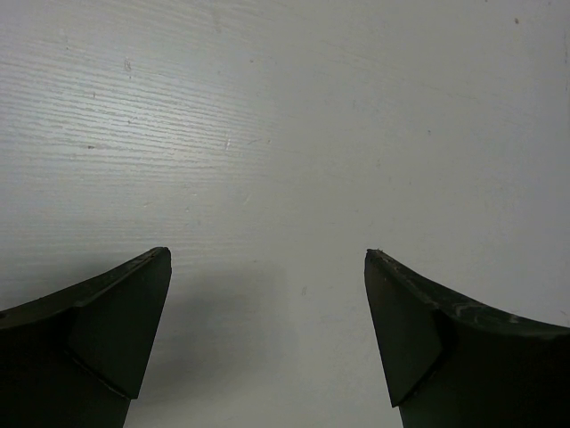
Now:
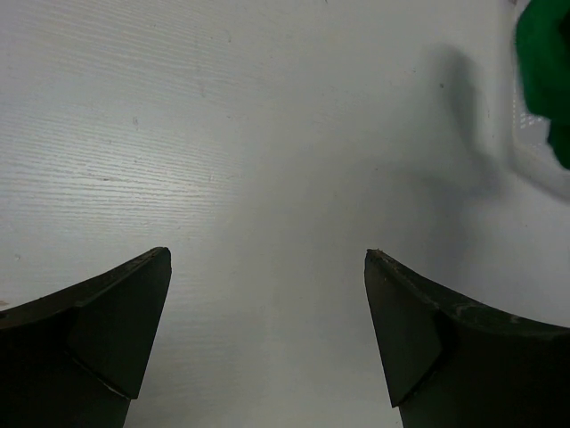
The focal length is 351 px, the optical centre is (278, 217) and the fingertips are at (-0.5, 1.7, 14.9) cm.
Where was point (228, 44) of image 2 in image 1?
out of view
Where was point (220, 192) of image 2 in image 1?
[239, 162]
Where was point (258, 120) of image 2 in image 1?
[289, 66]
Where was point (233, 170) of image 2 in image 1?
[256, 132]
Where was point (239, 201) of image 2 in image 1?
[262, 173]
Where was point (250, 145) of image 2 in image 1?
[279, 100]
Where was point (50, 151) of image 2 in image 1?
[11, 108]
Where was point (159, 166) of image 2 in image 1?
[161, 128]
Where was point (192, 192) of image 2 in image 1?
[204, 162]
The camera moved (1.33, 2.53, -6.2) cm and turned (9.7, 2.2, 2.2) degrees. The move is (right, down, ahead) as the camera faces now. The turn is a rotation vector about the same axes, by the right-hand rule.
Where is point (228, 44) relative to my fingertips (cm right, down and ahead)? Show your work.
In image 1: out of view, so can't triangulate
Depth by eye ≈ 31.7 cm
Right of the camera ≈ -4.5 cm
Down from the camera ≈ -15.8 cm
From the fingertips = (right, down, depth) - fingertips = (-4.5, -15.8, 31.7) - (-0.5, 1.7, 14.9) = (-4.0, -17.5, 16.8) cm
Between the fingers? no
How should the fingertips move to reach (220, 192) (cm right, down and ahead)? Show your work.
In image 1: (239, 162)
Lens distortion: small
Corrected for the turn = (239, 162) rotated by (-9.7, -2.2, -2.2) degrees = (225, 224)
Parallax in y = 224 - 192 = 32 px
Pixels from centre = 224 - 217 = 7 px
Depth = (focal length × move down - pixels from centre × move ahead) / parallax = (351 × 2.53 - 7 × (-6.2)) / 32 = (888.03 - (-43.4)) / 32 = 931.43 / 32 = 29.1 cm
Right of the camera = (x - centre x) × depth / focal length = (220 - 278) × 29.1 / 351 = -4.8 cm
Down from the camera = (y - centre y) × depth / focal length = (192 - 217) × 29.1 / 351 = -2.1 cm
From the fingertips = (right, down, depth) - fingertips = (-4.8, -2.1, 29.1) - (-0.5, 1.7, 14.9) = (-4.3, -3.8, 14.2) cm
Between the fingers? no
